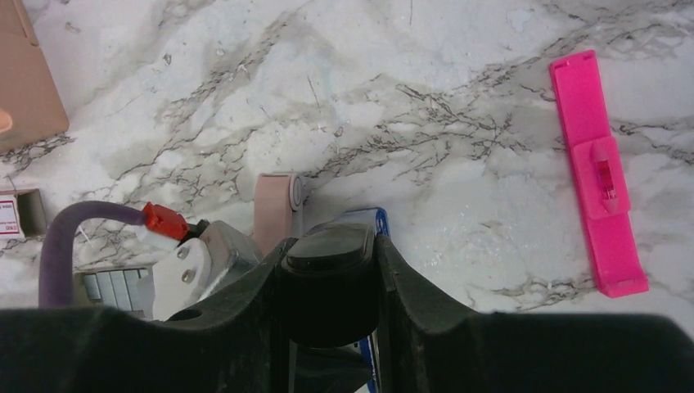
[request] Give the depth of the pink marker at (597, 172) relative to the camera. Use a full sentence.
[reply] The estimated depth of the pink marker at (597, 172) from the camera is 21.9 centimeters.
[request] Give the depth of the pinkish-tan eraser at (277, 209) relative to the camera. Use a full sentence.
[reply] The estimated depth of the pinkish-tan eraser at (277, 209) from the camera is 23.0 centimeters.
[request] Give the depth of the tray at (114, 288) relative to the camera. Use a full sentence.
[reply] The estimated depth of the tray at (114, 288) from the camera is 29.4 centimeters.
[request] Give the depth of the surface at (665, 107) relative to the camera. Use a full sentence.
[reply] The estimated depth of the surface at (665, 107) from the camera is 22.2 centimeters.
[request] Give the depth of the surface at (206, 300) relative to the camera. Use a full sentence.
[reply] The estimated depth of the surface at (206, 300) from the camera is 8.0 centimeters.
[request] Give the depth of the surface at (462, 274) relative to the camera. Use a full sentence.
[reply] The estimated depth of the surface at (462, 274) from the camera is 25.6 centimeters.
